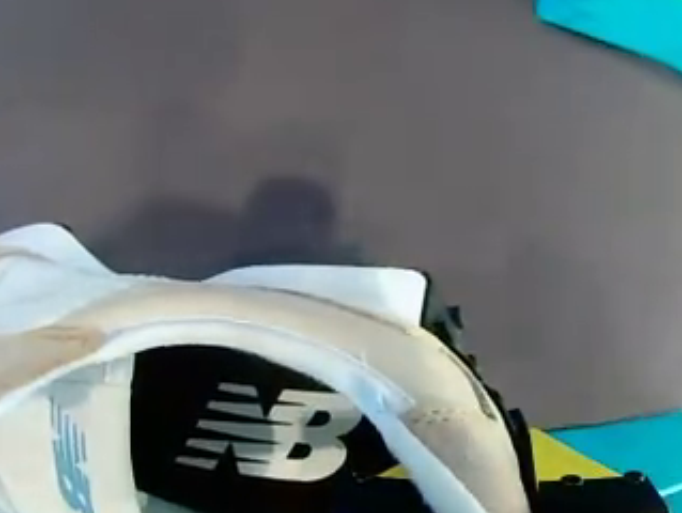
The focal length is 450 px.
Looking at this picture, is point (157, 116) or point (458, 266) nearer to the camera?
point (157, 116)

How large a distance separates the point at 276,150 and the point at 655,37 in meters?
0.34

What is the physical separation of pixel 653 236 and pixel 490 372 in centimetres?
22.6

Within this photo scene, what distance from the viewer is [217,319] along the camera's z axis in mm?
92

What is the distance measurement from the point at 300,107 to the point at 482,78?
0.500 ft

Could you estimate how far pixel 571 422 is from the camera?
1.363 feet

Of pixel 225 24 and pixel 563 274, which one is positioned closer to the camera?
pixel 225 24

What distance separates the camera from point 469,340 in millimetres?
386

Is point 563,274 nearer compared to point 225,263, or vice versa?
point 225,263

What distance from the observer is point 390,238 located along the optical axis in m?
0.36

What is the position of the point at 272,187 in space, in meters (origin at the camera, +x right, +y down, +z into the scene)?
(-0.056, -0.053, 0.350)

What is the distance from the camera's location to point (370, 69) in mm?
339

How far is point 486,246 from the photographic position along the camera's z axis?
372 mm

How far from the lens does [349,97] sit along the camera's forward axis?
1.123 feet

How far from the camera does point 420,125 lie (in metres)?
0.35

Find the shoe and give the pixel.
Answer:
(112, 383)

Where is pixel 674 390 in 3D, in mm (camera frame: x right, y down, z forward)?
(399, 172, 426)

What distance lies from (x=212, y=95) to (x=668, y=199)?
453 mm
